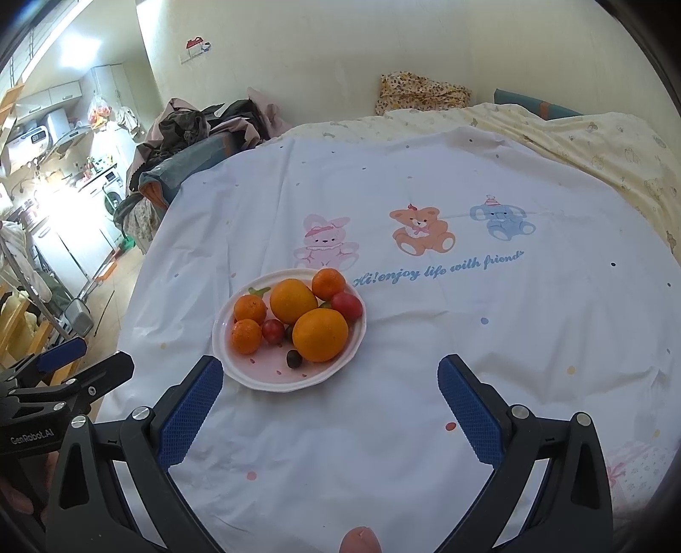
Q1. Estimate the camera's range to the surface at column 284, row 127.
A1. Somewhere near 123.8 cm.

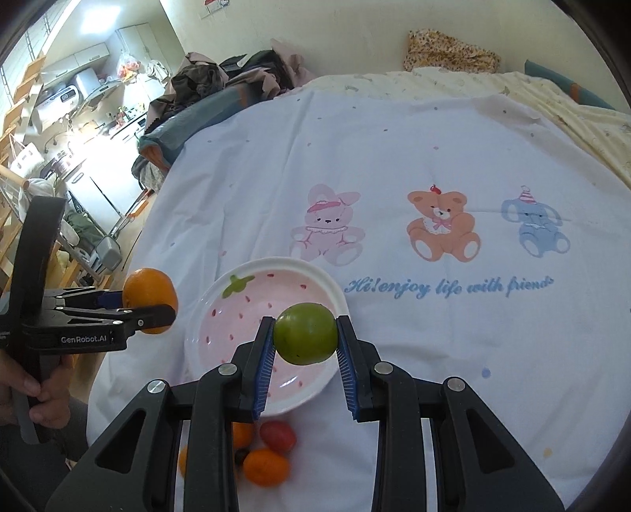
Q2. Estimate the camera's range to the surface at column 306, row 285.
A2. Somewhere near 29.8 cm.

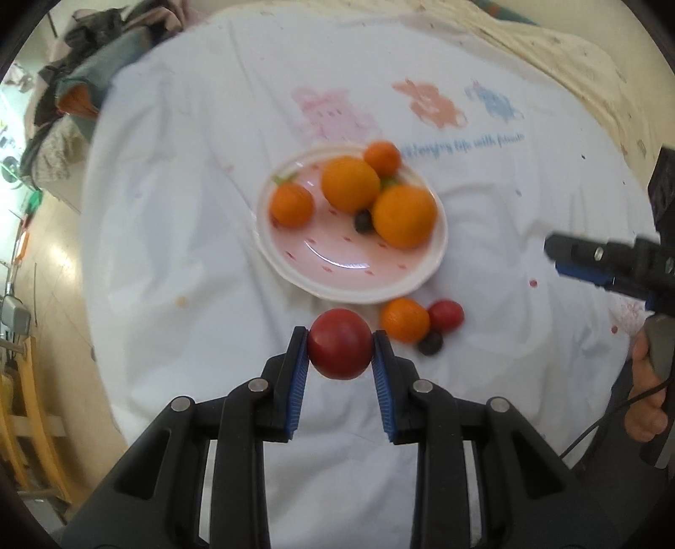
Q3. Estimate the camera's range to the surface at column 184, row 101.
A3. Somewhere near 31.6 cm.

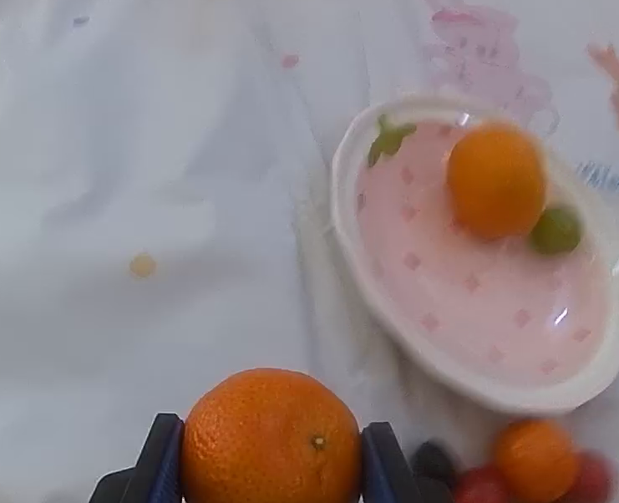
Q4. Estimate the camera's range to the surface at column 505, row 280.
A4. Somewhere near 27.9 cm.

